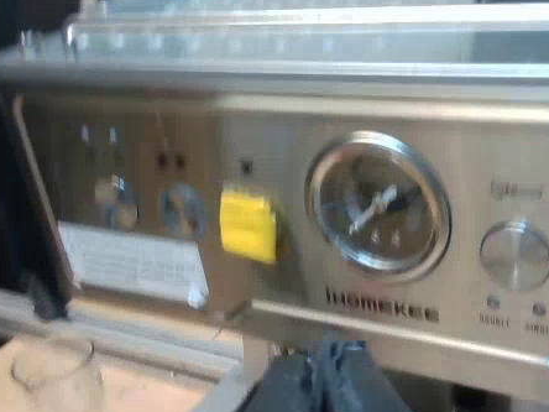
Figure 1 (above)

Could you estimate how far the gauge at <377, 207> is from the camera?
Around 0.232 m
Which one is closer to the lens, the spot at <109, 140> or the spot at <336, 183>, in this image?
The spot at <336, 183>
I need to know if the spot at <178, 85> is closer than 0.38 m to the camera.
Yes
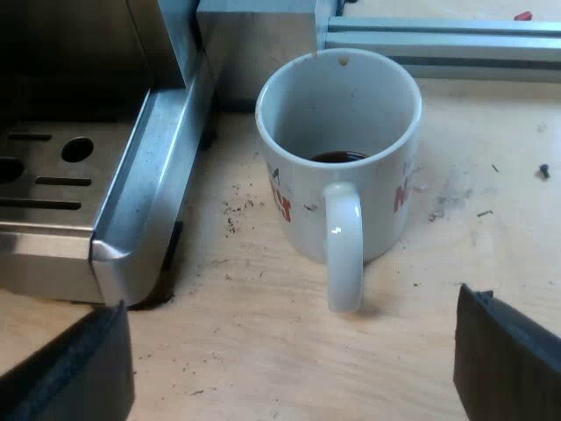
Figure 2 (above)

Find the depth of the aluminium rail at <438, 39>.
Around 0.383 m
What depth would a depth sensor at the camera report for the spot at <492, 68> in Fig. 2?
Around 0.388 m
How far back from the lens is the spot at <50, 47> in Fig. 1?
Around 0.302 m
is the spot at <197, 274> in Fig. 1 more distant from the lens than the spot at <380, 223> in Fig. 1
Yes
